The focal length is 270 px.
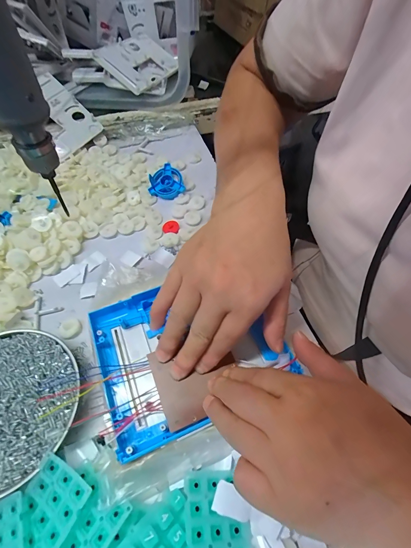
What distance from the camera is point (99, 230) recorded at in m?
0.38

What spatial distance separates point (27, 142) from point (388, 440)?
273mm

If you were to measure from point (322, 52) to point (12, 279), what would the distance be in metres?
0.40

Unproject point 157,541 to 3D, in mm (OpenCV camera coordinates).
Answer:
(-34, 188, 192)

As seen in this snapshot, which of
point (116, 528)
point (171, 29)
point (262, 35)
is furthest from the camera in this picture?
point (171, 29)

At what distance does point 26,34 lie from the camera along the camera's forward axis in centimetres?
50.3

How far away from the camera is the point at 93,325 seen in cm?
26.4

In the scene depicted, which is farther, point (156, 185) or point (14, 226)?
point (156, 185)

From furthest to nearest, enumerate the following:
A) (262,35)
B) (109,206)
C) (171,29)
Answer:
1. (171,29)
2. (109,206)
3. (262,35)

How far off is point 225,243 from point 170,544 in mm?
220

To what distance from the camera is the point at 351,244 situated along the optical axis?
226 millimetres

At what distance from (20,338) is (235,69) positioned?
0.38 metres

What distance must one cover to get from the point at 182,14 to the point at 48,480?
0.60 meters

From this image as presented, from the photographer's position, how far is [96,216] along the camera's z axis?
38.3 centimetres

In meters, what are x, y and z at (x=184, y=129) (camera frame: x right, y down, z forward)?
(-0.040, -0.273, 0.515)

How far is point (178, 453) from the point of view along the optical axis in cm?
21.6

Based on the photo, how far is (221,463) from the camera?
0.766 feet

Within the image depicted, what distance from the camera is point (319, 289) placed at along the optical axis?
352 mm

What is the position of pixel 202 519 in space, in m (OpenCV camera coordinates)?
(-0.002, 0.182, 0.202)

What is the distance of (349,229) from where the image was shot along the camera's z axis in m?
0.22

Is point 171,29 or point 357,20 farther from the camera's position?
point 171,29

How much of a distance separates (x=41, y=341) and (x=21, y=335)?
0.89 inches

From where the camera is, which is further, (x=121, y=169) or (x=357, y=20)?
(x=121, y=169)
